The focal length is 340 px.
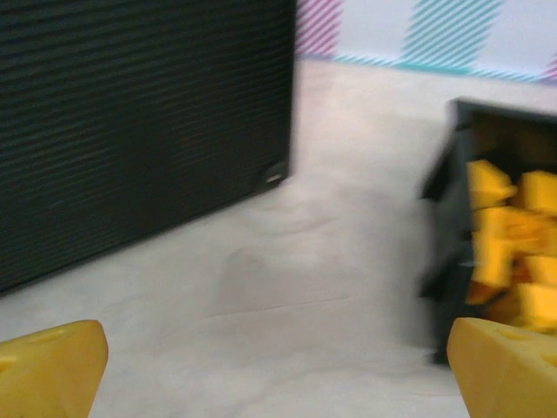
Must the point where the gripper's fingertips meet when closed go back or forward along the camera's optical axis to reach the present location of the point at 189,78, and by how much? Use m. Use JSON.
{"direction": "forward", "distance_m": 0.083}

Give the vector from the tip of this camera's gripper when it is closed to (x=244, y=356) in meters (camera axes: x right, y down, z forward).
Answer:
(-0.019, 0.059, 0.127)

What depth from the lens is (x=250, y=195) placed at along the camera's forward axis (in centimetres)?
27.7

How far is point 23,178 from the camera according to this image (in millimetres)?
174

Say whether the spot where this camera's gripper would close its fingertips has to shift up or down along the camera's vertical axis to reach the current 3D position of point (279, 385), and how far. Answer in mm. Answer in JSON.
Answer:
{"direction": "down", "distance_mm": 73}

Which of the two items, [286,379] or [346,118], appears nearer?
[286,379]

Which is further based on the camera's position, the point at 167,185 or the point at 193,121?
the point at 167,185

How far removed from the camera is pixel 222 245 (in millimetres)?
269

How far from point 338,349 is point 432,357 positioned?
56 millimetres

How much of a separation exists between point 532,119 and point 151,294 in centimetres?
29.8

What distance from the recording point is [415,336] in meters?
0.226

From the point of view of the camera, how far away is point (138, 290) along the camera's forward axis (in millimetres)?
247

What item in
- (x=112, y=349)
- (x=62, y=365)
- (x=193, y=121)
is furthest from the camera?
(x=112, y=349)

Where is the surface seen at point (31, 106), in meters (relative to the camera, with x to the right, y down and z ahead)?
(-0.107, -0.046, 0.150)

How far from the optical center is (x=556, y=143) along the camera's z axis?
249mm

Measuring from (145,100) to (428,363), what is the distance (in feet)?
0.751

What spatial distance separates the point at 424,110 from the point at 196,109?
27.7 cm

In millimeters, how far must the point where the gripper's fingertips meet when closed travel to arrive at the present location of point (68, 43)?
141

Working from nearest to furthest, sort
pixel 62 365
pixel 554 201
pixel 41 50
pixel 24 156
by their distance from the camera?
pixel 62 365 < pixel 41 50 < pixel 24 156 < pixel 554 201

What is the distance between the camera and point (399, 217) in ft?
0.931

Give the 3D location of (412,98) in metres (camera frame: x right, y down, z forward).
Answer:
(0.156, -0.125, 0.381)

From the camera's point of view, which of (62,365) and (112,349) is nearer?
(62,365)

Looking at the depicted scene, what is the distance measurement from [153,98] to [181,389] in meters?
0.171

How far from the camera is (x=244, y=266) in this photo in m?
0.259

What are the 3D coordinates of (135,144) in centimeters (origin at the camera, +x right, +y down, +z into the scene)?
(-7.7, -3.7, 19.1)

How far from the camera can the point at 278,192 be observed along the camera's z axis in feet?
0.990

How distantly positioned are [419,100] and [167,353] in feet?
1.159
